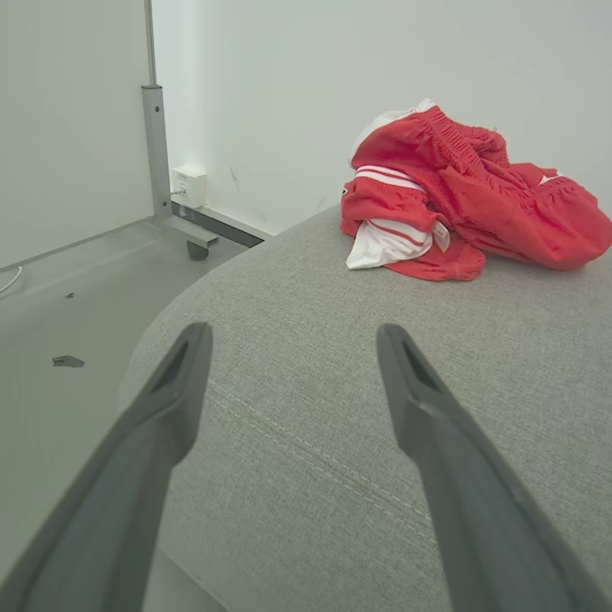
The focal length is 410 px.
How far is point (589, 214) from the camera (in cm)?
33.5
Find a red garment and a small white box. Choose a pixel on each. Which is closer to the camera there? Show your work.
Red garment: pixel (514, 218), depth: about 32.3 cm
Small white box: pixel (189, 175), depth: about 107.2 cm
Comparison: 32.3 < 107.2
Answer: red garment
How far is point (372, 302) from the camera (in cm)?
32.7
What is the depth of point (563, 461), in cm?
22.6
